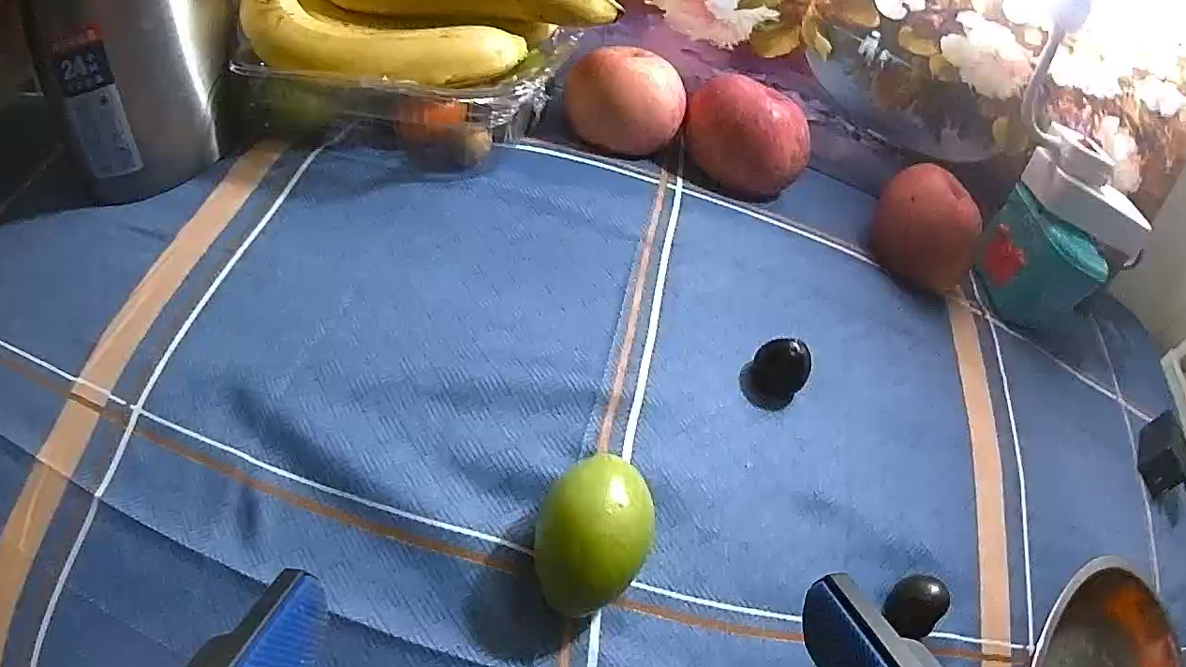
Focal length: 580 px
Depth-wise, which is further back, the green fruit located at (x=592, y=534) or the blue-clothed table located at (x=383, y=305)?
The blue-clothed table is further away.
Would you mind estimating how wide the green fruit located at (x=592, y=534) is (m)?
Something like 0.037 m.
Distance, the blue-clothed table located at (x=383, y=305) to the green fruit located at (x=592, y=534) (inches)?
They're about 5.4 in apart.
